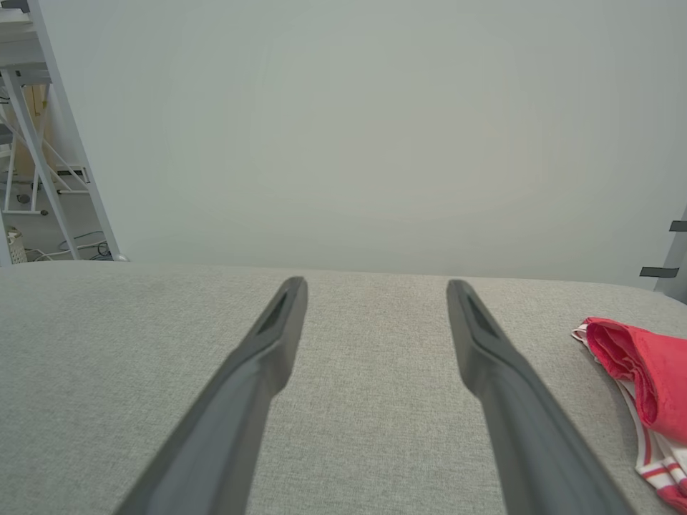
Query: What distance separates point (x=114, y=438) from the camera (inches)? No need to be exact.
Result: The camera is 10 in from point (x=114, y=438).
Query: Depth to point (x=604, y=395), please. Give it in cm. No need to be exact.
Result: The depth is 27 cm.
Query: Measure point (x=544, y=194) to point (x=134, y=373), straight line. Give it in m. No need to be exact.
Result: approx 0.65 m
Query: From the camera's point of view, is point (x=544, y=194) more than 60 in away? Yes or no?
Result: no
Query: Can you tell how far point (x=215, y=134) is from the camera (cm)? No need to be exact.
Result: Roughly 69 cm from the viewpoint.
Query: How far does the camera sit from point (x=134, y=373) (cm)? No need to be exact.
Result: Around 32 cm.
